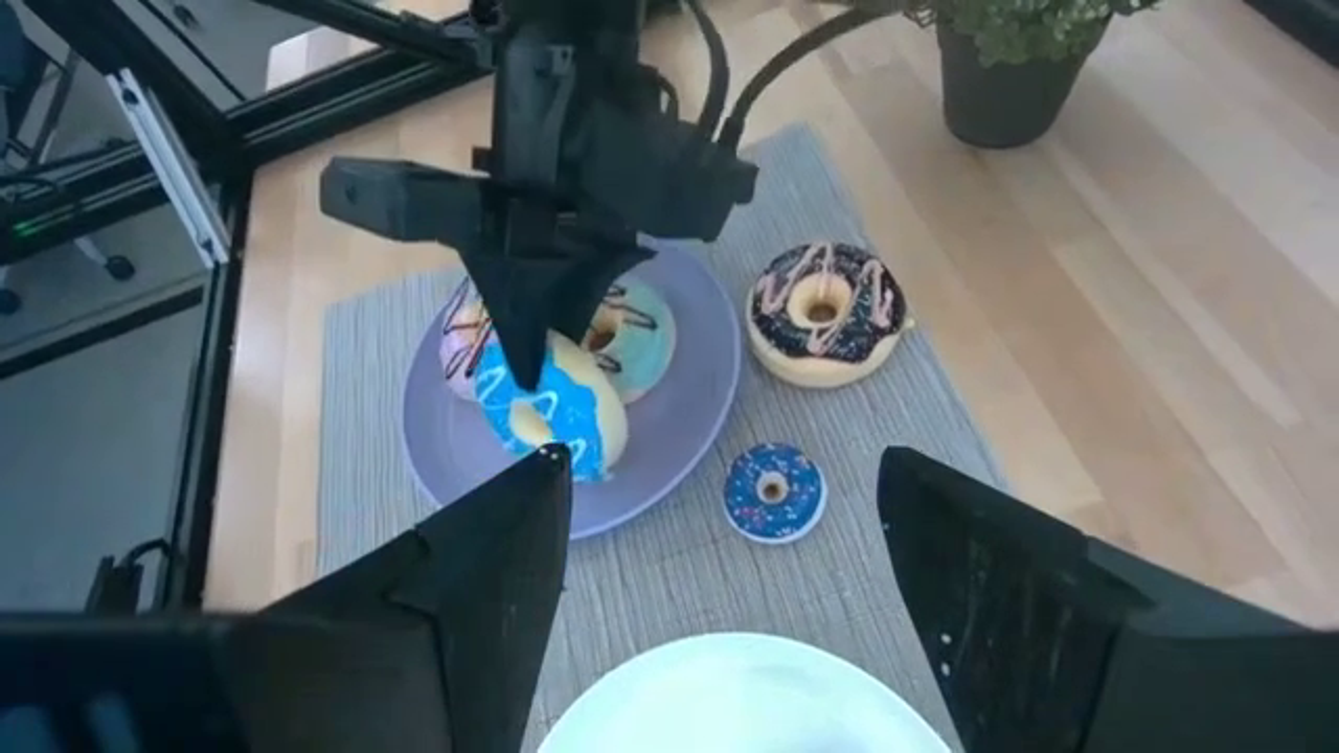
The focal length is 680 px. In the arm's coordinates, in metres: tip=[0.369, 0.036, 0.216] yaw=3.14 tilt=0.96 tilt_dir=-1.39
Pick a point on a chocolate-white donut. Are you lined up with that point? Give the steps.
Chocolate-white donut: at (825, 314)
Spot straight below the gripper: (825, 688)
Error right in the image ≈ 0.024 m
Error up in the image ≈ 0.187 m
Image right, in the arm's axes = (cos(yaw), sin(yaw)) = (cos(3.14), sin(3.14)) = (-1.000, 0.002)
Image up, in the arm's axes = (-sin(yaw), cos(yaw)) = (-0.002, -1.000)
Move = error right · image right + error up · image up = 0.024 · (-1.000, 0.002) + 0.187 · (-0.002, -1.000) = (-0.024, -0.187) m
Target = tip + move = (0.369, 0.036) + (-0.024, -0.187) = (0.345, -0.151) m
Distance to move = √((-0.024)² + (-0.187)²) = 0.189 m
Lined up (within 0.02 m)? 0.189 ≥ 0.02, so no
